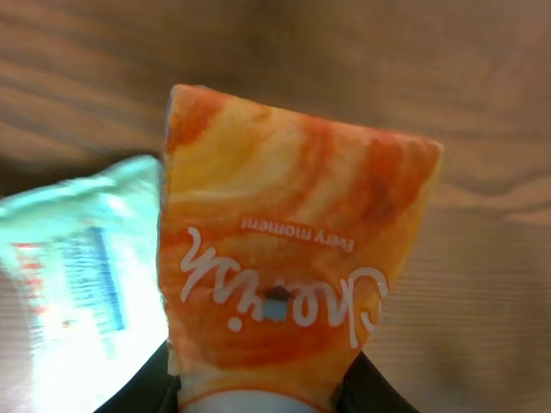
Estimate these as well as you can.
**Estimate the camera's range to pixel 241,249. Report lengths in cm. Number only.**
6.5

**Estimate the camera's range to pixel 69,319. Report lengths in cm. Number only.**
15.4

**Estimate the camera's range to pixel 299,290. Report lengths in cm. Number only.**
6.4

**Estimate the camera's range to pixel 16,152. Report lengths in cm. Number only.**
16.7

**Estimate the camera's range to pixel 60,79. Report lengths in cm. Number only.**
17.0

